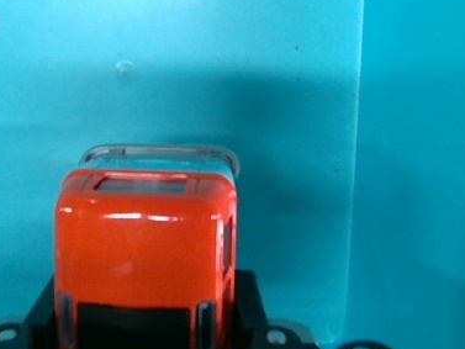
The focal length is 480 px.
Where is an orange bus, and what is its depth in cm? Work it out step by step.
Position in the image: (146, 212)
Edges: (56, 280), (233, 282)
Apparent span = √((233 − 56)² + (282 − 280)²) = 177 px
True span ≈ 4.7 cm
Depth = focal length × true span / apparent span = 480 × 4.7 / 177 = 12.7 cm
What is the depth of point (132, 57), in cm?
22.0
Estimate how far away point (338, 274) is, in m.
0.243
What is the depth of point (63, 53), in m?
0.218
